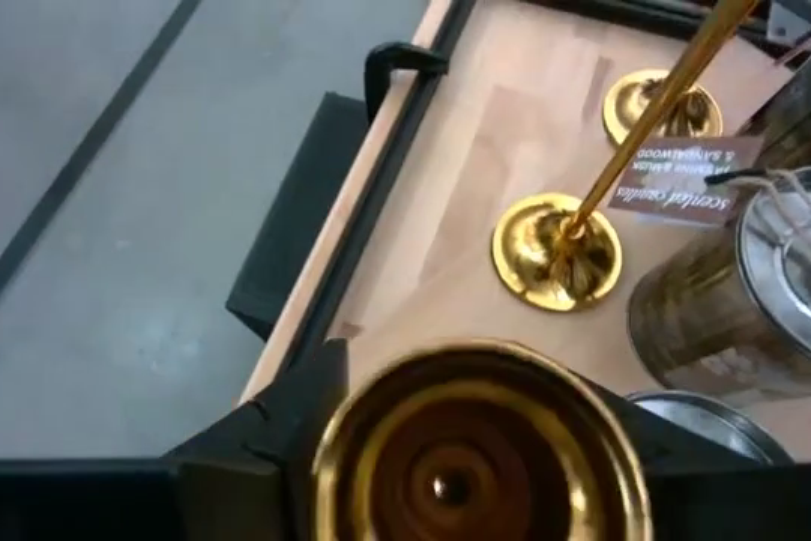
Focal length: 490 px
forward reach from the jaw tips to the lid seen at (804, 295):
5.0 centimeters
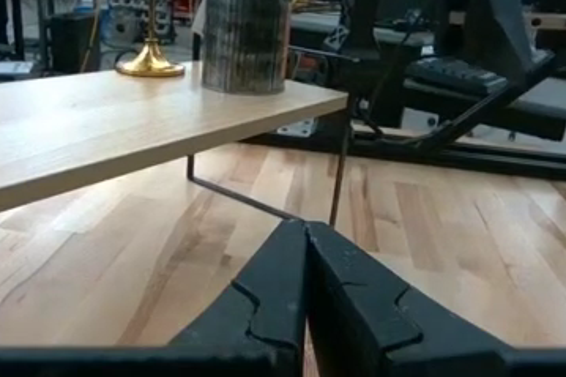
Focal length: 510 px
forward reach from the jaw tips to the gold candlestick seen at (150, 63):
34.6 centimeters
